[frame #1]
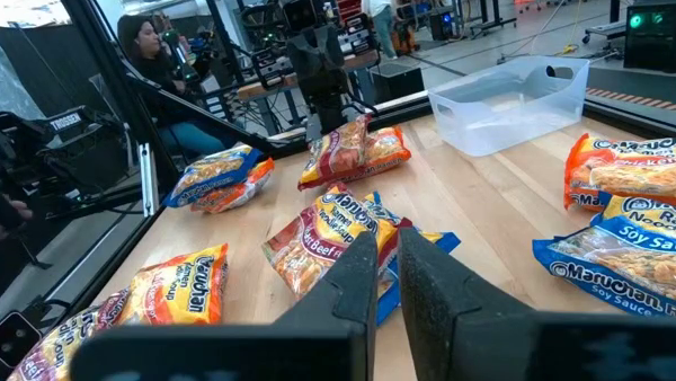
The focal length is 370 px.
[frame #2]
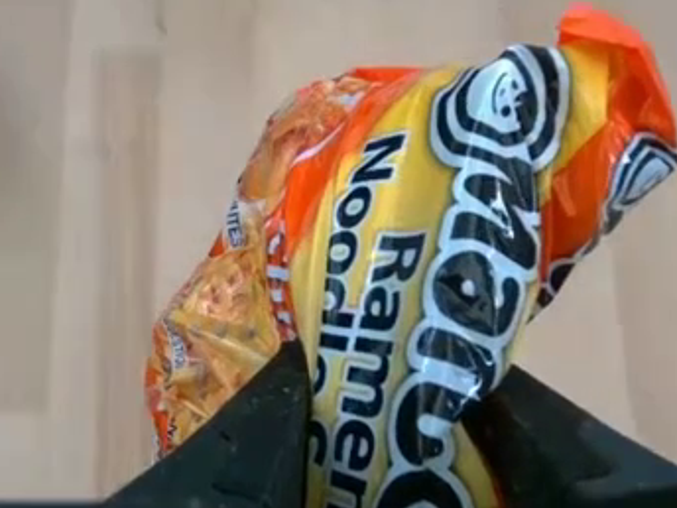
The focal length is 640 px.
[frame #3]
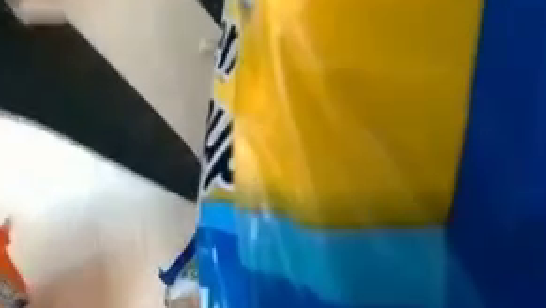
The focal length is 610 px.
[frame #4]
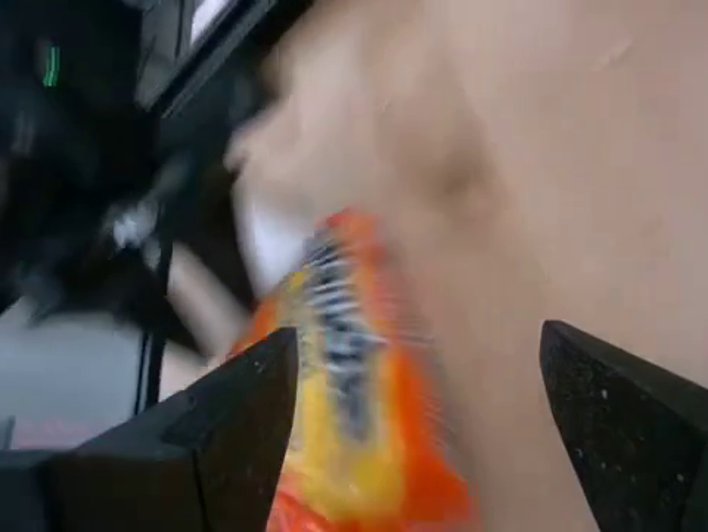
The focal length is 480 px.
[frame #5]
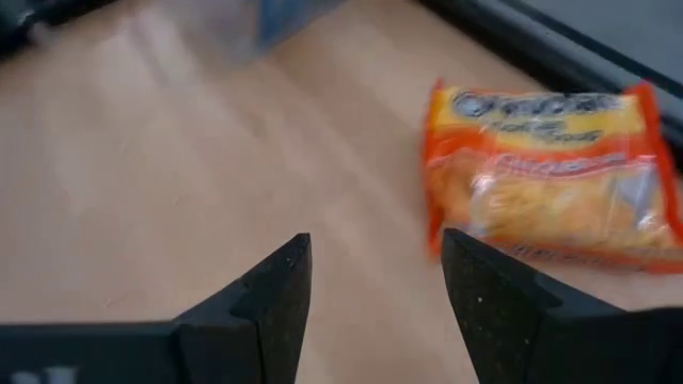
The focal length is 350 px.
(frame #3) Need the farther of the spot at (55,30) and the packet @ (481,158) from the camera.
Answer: spot at (55,30)
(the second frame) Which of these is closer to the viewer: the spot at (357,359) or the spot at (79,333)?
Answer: spot at (357,359)
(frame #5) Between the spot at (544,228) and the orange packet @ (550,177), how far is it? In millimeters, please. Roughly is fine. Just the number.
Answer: 29
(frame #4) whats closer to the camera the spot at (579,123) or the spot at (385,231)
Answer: spot at (579,123)
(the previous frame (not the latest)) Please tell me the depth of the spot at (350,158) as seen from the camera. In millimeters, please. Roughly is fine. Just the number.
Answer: 220
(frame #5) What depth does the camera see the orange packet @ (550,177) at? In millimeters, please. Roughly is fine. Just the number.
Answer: 187
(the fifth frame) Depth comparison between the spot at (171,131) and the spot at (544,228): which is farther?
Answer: spot at (171,131)
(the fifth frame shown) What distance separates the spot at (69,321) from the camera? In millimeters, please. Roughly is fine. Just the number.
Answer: 204
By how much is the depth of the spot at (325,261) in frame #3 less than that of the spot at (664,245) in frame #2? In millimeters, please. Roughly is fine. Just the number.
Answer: 281
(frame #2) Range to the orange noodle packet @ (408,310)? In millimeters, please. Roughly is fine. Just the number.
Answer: 79
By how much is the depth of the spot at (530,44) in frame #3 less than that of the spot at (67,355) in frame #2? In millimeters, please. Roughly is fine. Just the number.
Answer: 225
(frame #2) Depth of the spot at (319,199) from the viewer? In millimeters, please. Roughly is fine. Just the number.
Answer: 94
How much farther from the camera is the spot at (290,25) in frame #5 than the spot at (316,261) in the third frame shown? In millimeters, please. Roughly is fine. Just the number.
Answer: 244
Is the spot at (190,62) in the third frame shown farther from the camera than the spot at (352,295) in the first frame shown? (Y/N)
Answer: Y
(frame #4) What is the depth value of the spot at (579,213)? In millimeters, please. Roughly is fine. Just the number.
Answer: 136
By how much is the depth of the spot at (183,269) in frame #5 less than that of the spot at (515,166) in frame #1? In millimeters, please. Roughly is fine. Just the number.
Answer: 246
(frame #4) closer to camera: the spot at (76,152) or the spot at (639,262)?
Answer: spot at (639,262)
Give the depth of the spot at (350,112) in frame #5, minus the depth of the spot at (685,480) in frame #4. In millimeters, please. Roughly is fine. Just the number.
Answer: 206
